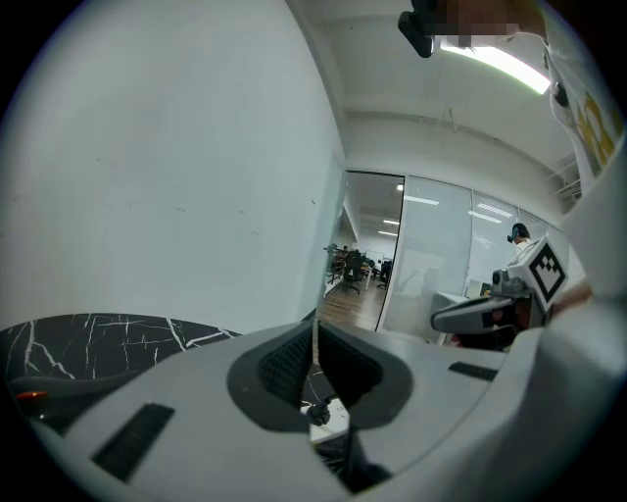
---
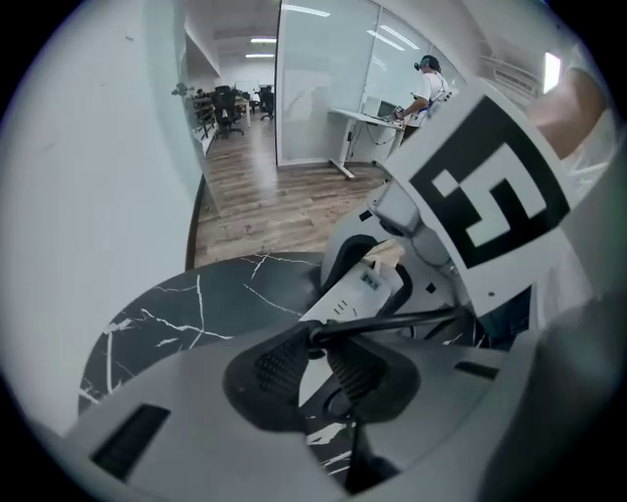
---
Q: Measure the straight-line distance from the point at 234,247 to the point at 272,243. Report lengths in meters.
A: 0.29
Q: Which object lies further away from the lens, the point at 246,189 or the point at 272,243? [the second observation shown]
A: point at 246,189
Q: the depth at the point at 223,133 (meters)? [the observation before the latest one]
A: 0.41
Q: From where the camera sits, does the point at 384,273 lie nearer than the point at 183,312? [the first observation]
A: nope
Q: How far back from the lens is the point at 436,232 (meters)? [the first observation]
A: 1.62
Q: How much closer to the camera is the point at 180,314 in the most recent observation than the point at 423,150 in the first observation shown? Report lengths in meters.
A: 1.47
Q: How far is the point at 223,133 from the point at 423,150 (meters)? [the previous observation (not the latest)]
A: 2.50
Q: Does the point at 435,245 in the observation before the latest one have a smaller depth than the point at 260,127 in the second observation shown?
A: yep
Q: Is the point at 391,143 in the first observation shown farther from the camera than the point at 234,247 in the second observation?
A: yep
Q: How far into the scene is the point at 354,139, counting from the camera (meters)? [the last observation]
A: 1.56
